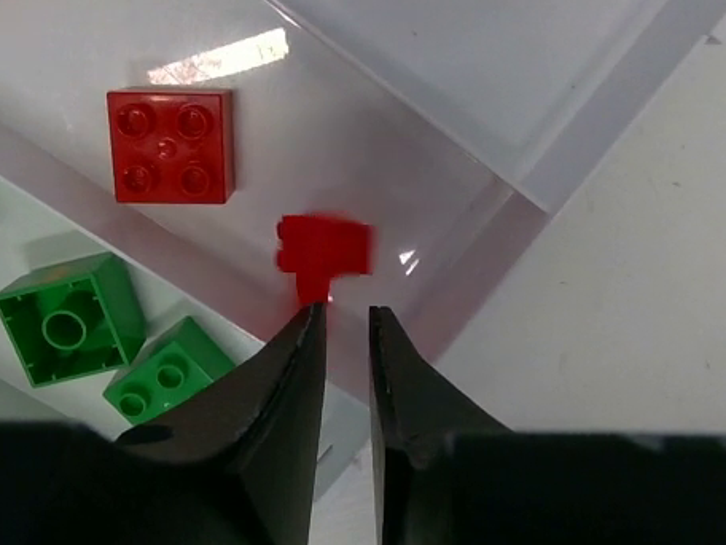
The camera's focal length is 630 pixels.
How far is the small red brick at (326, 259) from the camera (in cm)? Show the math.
True size ≈ 3.1 cm
Opposite edges: (276, 259), (371, 259)
Size in the image = 371 - 276 = 95 px
Distance from the camera = focal length * true size / size in the image = 630 * 3.1 / 95 = 20.6 cm
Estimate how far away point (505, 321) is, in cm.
22.3
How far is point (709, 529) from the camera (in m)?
0.031
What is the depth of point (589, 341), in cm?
22.8
